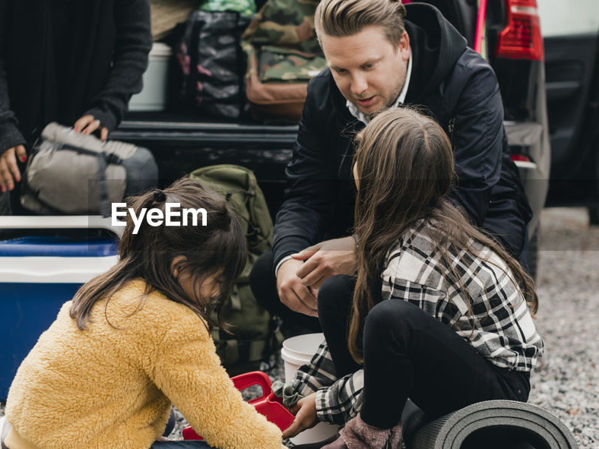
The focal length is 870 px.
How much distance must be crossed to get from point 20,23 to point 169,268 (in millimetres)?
1281

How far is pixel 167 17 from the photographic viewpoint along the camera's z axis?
3.76 metres

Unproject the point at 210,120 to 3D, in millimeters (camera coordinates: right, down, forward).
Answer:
(-354, -417, 3455)

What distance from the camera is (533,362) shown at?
2.16 meters

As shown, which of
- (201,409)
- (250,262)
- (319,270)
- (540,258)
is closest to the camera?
(201,409)

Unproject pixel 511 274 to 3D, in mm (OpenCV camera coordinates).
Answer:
(506, 120, 2126)

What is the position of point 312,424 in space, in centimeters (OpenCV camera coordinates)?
(3, 53, 234)

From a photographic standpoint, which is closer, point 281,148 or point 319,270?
point 319,270

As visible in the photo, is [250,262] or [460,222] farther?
[250,262]

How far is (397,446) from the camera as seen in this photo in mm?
2159

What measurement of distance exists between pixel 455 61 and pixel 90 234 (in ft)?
3.96

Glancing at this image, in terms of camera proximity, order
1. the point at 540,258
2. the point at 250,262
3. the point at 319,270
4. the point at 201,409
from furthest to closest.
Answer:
the point at 540,258 → the point at 250,262 → the point at 319,270 → the point at 201,409

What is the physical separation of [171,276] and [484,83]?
1132 millimetres

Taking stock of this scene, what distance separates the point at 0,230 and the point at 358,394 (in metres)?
1.49

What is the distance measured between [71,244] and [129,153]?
33 centimetres

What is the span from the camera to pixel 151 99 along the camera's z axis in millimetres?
3724

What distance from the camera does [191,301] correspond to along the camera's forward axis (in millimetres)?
1941

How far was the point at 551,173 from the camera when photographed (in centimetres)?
499

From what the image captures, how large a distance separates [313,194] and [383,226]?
2.04 ft

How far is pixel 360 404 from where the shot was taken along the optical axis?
7.06ft

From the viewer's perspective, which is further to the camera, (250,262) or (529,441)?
(250,262)

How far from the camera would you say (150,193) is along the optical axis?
195 centimetres

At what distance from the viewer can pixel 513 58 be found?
3223 millimetres
